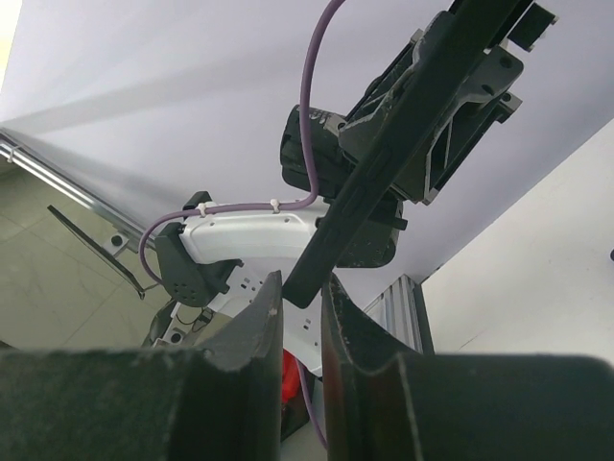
Seen from the camera, of the spot at (x=246, y=135) and the spot at (x=25, y=246) the further one is the spot at (x=25, y=246).
Seen from the camera, of the spot at (x=324, y=230) and the spot at (x=485, y=104) the further one is the spot at (x=485, y=104).
Seen from the camera, of the spot at (x=402, y=233) and the spot at (x=112, y=301) the further one is the spot at (x=112, y=301).
From the viewpoint of this photo, the spot at (x=388, y=253) is 0.338 meters away.
The distance separating the spot at (x=246, y=135) and the spot at (x=485, y=104) is roughly 0.587 meters.
The segment joining the spot at (x=402, y=233) and the spot at (x=112, y=301) has a length of 2.639 meters.
Straight-line distance, the spot at (x=25, y=246) to the spot at (x=324, y=230): 3.391 meters.
